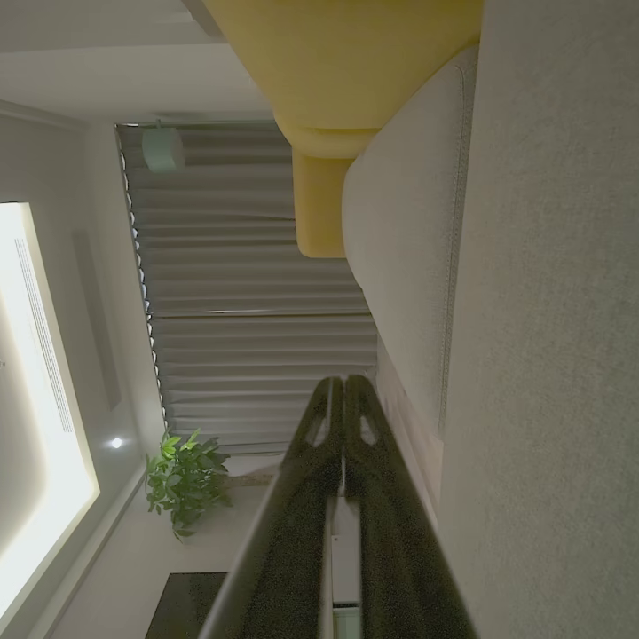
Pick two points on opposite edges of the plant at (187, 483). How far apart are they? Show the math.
Actual size ~ 70.9 cm
Edge pixels: (184, 444), (191, 534)
Size in the image = sqrt((191 - 184)**2 + (534 - 444)**2) = 90 px
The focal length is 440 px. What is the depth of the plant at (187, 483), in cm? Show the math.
Distance from the camera = focal length * actual size / size in the image = 440 * 70.9 / 90 = 346.6 cm
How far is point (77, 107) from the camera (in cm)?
265.9
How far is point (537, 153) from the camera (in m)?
0.235
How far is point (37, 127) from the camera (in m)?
2.812
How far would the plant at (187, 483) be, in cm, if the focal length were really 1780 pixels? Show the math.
Distance from the camera = focal length * actual size / size in the image = 1780 * 70.9 / 90 = 1402.2 cm
